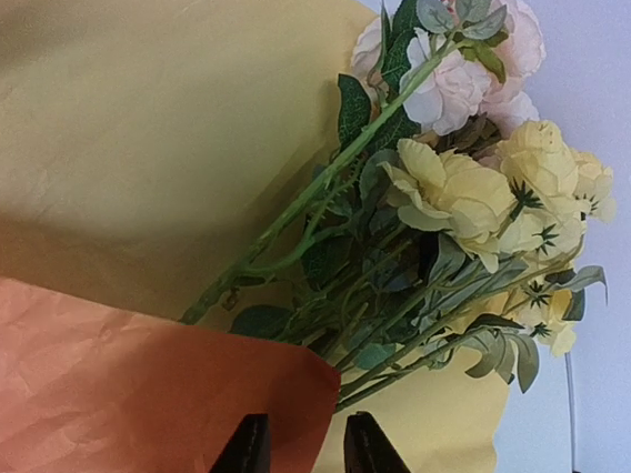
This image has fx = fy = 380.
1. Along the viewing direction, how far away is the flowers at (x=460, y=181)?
Its depth is about 6.2 inches.
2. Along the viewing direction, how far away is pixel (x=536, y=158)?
Its depth is about 6.4 inches.
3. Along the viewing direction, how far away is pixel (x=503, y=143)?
Its depth is about 6.9 inches.
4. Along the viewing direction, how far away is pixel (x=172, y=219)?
Its depth is about 5.9 inches.
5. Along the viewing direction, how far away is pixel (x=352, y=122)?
Its depth is about 6.9 inches.
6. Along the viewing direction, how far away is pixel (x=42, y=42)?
Its depth is about 4.7 inches.
